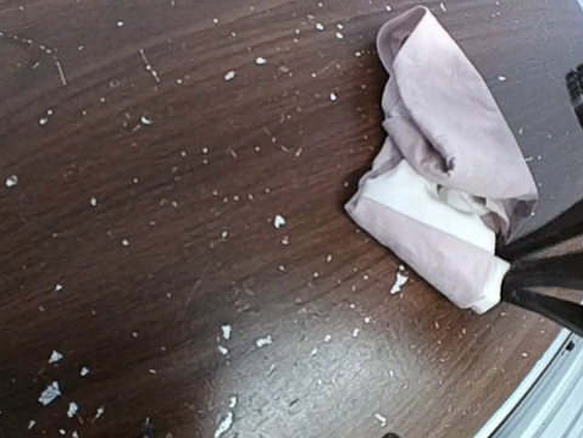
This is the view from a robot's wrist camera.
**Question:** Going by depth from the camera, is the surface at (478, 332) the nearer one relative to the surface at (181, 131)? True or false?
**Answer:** false

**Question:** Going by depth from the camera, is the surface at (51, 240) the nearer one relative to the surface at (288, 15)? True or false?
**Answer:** true

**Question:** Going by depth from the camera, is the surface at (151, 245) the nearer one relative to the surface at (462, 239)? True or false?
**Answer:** true

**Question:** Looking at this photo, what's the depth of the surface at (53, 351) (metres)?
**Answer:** 0.124 m

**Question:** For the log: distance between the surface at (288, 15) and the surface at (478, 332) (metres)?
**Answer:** 0.200 m

